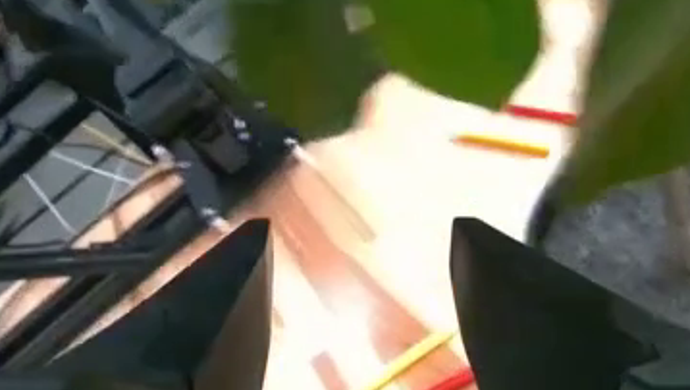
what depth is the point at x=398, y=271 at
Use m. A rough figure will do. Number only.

0.48

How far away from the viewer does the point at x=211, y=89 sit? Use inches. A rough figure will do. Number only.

23

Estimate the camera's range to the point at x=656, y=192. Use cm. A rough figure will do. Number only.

28

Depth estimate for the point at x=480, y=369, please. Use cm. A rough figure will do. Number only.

10

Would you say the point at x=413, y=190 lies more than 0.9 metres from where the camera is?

No.

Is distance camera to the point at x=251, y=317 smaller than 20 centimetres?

Yes.

